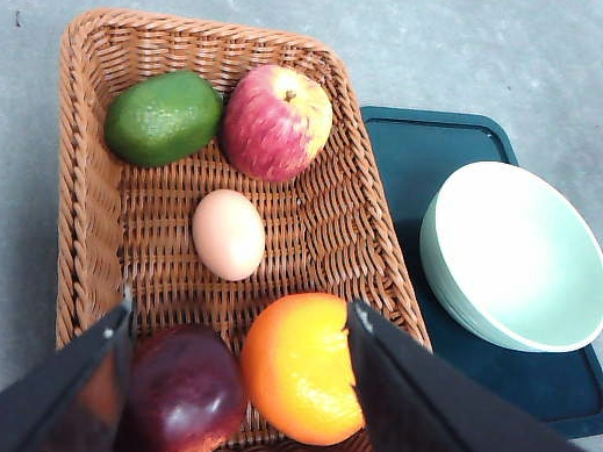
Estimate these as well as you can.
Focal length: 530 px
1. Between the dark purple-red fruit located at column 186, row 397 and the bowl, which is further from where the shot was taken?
The bowl
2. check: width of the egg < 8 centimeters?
Yep
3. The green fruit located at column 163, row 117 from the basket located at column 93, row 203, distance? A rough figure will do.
7 centimeters
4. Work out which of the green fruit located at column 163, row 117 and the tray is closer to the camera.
The green fruit
